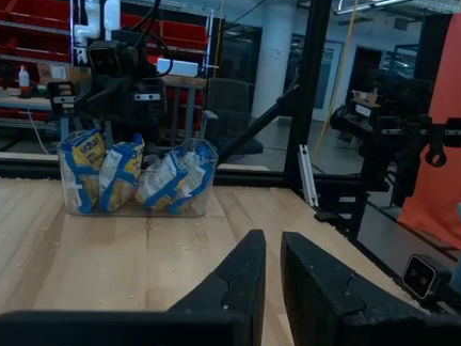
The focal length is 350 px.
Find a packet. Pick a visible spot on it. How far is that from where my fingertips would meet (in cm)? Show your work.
Where the fingertips would meet: at (278, 248), depth ~ 11.0 cm
Packet: at (120, 173), depth ~ 54.2 cm
Forward = object depth - fingertip depth = 54.2 - 11.0 = 43.2 cm
Right of the fingertips ~ -20.9 cm
Down from the fingertips ~ -4.2 cm
Total distance = sqrt(forward**2 + right**2 + down**2) = sqrt(43.2**2 + (-20.9)**2 + (-4.2)**2) = 48.2 cm
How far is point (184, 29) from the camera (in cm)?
464.5
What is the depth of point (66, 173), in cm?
55.1
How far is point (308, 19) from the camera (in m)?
0.75
